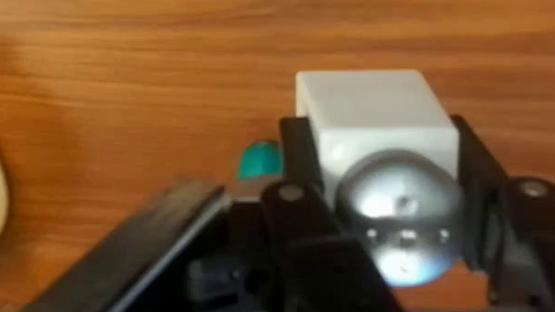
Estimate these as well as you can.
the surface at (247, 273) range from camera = 122 mm
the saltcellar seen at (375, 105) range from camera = 161 mm
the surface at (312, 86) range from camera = 172 mm
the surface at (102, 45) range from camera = 364 mm
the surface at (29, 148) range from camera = 414 mm
